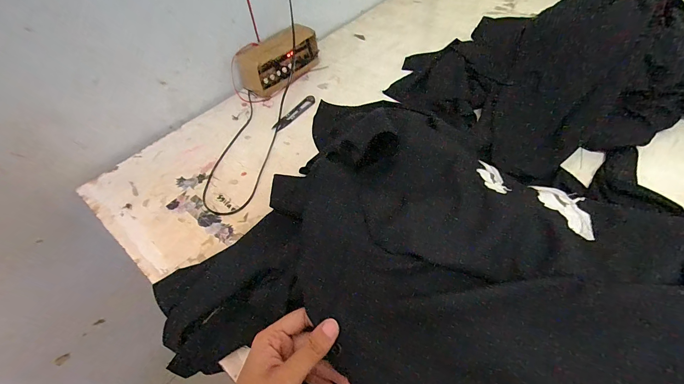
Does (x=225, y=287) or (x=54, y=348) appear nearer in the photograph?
(x=225, y=287)

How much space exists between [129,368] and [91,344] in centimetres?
17.1

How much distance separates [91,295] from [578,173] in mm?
977

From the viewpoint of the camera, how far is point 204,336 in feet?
1.227

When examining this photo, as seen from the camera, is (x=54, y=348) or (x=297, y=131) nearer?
(x=297, y=131)

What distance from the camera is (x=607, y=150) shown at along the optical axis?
0.490 meters

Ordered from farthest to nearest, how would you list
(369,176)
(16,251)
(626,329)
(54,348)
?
1. (54,348)
2. (16,251)
3. (369,176)
4. (626,329)

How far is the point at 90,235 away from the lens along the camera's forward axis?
61.4 centimetres

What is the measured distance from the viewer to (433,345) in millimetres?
340

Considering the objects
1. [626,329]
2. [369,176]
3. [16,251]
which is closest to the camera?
[626,329]

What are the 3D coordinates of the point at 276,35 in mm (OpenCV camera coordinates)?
(-143, -343, 669)

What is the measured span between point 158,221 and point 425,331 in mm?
420

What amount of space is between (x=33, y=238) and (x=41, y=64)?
0.313 meters

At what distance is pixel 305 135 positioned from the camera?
577 millimetres

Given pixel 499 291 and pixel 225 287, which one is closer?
pixel 499 291

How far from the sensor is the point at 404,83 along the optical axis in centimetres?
65.0

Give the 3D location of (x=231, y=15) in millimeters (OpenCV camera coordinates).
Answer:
(-225, -359, 622)

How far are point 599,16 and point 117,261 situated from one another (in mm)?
1086

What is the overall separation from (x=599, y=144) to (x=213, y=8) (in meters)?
0.727

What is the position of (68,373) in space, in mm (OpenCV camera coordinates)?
(-623, 413, 696)

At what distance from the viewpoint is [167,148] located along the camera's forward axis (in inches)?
22.81

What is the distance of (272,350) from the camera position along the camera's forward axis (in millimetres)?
262

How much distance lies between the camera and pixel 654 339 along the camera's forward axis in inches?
11.64
